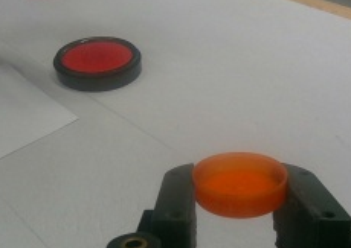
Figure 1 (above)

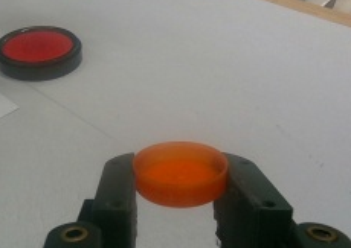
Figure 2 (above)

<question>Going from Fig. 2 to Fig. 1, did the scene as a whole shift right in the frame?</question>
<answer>Yes</answer>
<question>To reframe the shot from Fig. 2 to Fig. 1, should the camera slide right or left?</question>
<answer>Left</answer>
